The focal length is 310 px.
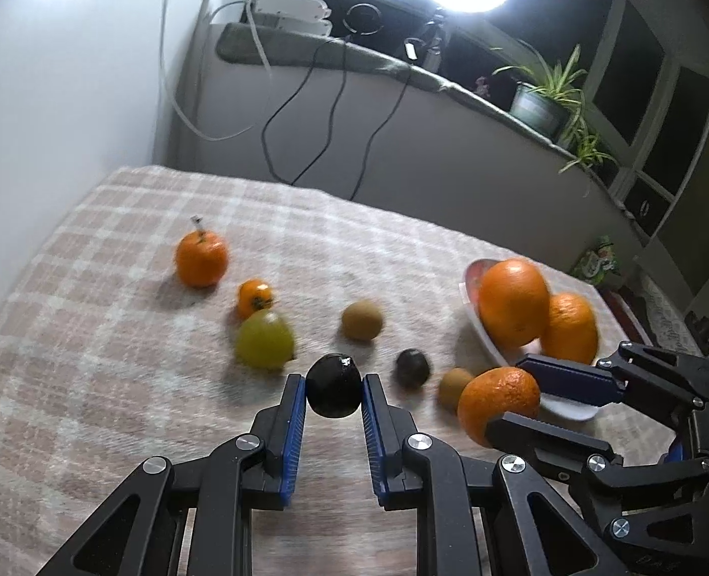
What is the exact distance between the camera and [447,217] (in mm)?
689

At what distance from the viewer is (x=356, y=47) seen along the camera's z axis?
0.427 m

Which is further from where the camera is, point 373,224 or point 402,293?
point 373,224

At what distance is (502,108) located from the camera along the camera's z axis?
3.589ft

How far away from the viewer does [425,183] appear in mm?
626

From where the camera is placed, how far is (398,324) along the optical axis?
222mm

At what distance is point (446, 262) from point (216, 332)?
0.785ft

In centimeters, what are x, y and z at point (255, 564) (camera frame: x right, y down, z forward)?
(-3.8, 11.1, 8.2)

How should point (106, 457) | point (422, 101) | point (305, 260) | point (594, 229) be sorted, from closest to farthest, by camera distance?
point (106, 457), point (305, 260), point (422, 101), point (594, 229)

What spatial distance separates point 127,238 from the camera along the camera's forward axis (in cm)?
19.1

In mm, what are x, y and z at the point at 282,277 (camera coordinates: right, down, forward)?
(-52, -8, 219)

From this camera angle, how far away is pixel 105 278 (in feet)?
0.522

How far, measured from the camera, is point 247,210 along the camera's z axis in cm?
26.7

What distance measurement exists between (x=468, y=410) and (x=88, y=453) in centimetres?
17.5

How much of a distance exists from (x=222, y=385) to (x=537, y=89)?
2.723ft

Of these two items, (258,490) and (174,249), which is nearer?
(258,490)

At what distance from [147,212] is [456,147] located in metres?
0.574

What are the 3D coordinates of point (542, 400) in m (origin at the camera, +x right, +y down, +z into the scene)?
(0.125, 0.071, 0.166)

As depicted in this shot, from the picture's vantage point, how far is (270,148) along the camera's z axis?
0.514 m

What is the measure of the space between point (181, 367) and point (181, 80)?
524 mm

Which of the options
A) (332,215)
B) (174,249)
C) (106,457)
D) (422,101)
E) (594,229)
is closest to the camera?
(106,457)

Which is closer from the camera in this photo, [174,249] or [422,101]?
[174,249]

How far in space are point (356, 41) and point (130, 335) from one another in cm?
63.1
